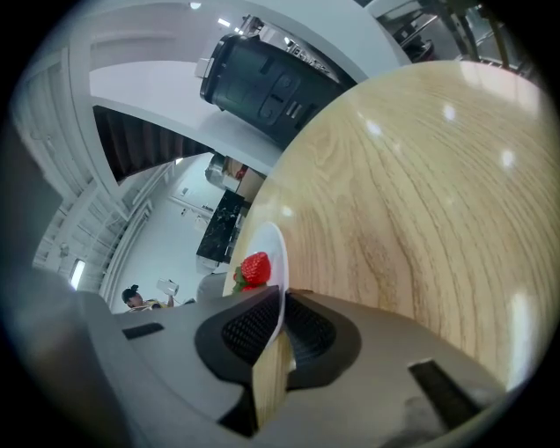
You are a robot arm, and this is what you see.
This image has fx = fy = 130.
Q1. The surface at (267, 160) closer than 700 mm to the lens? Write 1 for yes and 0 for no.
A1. 0

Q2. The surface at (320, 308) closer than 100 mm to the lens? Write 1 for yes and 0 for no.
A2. 1

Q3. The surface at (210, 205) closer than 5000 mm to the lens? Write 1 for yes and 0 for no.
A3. 1

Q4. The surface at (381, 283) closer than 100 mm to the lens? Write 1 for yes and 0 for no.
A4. 1

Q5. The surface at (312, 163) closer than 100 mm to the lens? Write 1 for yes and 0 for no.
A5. 0

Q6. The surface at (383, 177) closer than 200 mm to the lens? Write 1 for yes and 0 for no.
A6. 1

